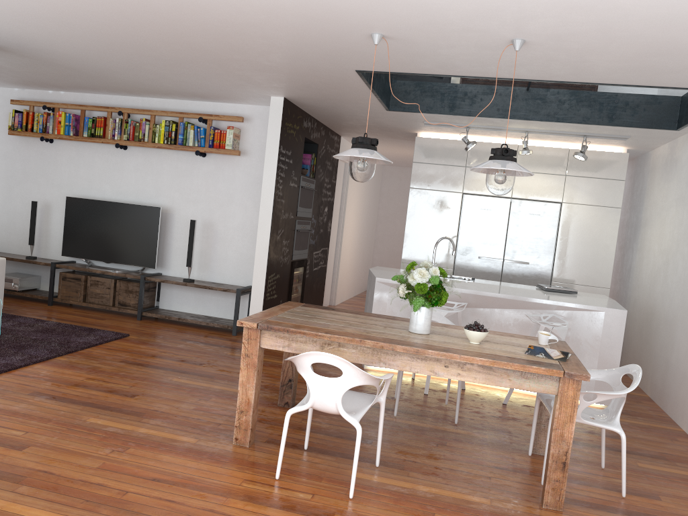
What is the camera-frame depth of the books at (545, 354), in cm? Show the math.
Edges: (527, 349), (569, 357)
Real size across the line of sight ≈ 24.3 cm
Size in pixels = √((569 − 527)² + (357 − 349)²) = 43 px
Focal length ≈ 600 px
Distance from the camera = focal length × real size / size in pixels = 600 × 24.3 / 43 = 339.1 cm
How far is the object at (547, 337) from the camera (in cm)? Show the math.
Edges: (537, 339), (558, 339)
Real size across the line of sight ≈ 12.5 cm
Size in pixels = 558 − 537 = 21 px
Distance from the camera = focal length × real size / size in pixels = 600 × 12.5 / 21 = 357.1 cm
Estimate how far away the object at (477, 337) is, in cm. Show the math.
Edges: (463, 329), (488, 332)
Real size across the line of sight ≈ 14.7 cm
Size in pixels = √((488 − 463)² + (332 − 329)²) = 25 px
Distance from the camera = focal length × real size / size in pixels = 600 × 14.7 / 25 = 352.8 cm
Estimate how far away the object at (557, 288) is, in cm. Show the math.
Edges: (536, 286), (577, 292)
Real size across the line of sight ≈ 40.1 cm
Size in pixels = √((577 − 536)² + (292 − 286)²) = 41 px
Distance from the camera = focal length × real size / size in pixels = 600 × 40.1 / 41 = 586.8 cm
